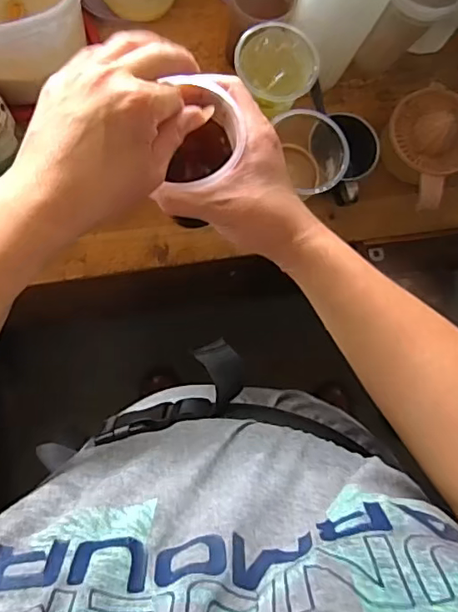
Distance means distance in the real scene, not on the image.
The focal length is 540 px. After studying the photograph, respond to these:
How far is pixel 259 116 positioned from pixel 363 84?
429 mm

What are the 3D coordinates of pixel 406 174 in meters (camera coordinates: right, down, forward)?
(0.218, -0.165, 0.672)

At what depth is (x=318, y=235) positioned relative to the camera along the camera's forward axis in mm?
387

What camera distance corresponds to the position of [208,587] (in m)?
0.24

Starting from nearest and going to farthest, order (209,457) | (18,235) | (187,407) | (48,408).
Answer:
(18,235), (209,457), (187,407), (48,408)

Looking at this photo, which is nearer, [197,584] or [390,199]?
[197,584]

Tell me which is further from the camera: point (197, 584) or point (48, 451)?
point (48, 451)

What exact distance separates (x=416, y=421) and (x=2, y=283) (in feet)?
0.93

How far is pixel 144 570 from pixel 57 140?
225 mm

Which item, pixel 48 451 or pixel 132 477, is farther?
pixel 48 451

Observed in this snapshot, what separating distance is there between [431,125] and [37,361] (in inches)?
48.11

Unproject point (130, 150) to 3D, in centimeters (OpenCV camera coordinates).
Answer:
(-5.7, -9.0, 30.4)

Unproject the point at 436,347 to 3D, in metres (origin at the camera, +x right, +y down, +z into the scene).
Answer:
(0.136, 0.026, 0.375)

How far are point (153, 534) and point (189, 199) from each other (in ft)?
0.67

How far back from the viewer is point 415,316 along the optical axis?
1.260ft

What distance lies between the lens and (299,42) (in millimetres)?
578

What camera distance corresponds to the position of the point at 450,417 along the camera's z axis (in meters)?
0.37

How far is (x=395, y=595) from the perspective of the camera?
22.9 centimetres

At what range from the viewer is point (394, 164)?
675 millimetres

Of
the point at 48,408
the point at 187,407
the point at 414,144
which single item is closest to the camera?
the point at 187,407

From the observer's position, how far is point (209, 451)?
346 mm

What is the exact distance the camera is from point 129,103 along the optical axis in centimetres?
29.0

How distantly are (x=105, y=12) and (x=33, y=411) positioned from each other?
116.9 centimetres
